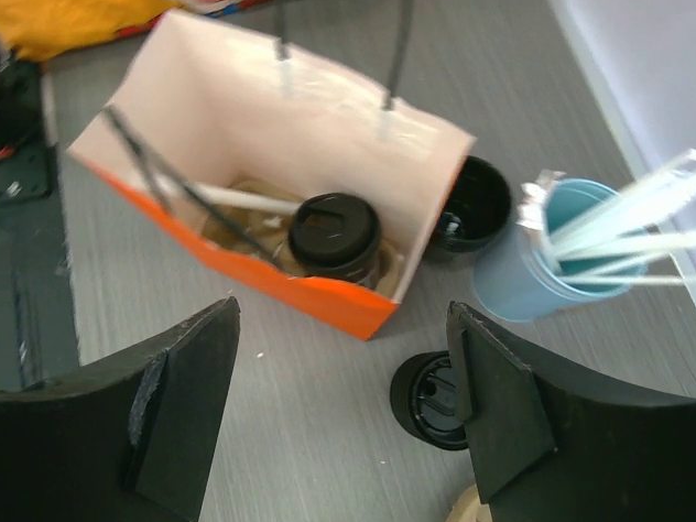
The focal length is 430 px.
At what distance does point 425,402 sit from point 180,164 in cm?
30.7

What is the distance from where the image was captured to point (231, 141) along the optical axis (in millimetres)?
405

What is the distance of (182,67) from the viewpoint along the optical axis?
0.30 metres

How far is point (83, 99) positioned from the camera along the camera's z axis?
554 mm

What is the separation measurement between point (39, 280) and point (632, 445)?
58.3cm

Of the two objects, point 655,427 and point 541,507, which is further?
point 541,507

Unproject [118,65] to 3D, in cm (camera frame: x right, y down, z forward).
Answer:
(-30.6, -26.1, 56.9)

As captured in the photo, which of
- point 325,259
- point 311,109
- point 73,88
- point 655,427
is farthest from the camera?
point 73,88

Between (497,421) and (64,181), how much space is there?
0.59m

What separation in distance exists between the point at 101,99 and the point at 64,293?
0.26 meters

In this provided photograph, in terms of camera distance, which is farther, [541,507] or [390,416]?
[390,416]

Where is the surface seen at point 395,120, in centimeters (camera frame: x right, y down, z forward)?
(3.1, -9.0, 27.6)

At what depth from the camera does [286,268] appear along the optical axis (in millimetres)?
464

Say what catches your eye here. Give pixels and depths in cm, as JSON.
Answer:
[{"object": "black lid", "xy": [430, 395], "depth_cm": 40.9}, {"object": "white straw", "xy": [242, 197], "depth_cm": 39.4}]

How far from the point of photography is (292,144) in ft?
1.21

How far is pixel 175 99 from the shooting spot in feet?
1.02

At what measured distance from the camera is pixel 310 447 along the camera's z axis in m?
0.45

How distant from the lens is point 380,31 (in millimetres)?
600
